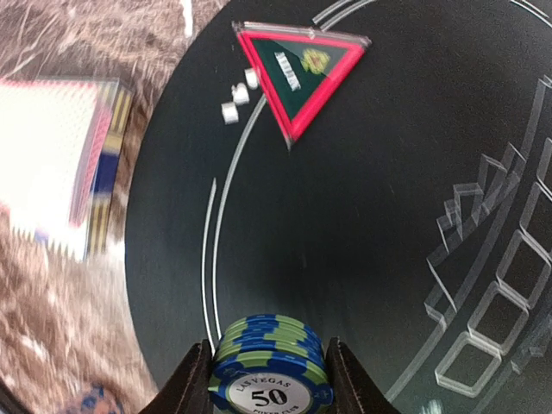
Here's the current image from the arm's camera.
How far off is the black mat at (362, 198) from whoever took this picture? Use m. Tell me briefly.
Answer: Somewhere near 0.138 m.
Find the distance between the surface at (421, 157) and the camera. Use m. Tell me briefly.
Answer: 0.136 m or so.
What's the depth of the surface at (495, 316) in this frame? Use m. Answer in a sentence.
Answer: The surface at (495, 316) sits about 0.138 m away.
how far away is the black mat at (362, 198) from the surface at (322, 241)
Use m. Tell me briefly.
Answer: Looks like 0.028 m.
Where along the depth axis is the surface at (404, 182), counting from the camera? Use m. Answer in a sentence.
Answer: Its depth is about 0.137 m.
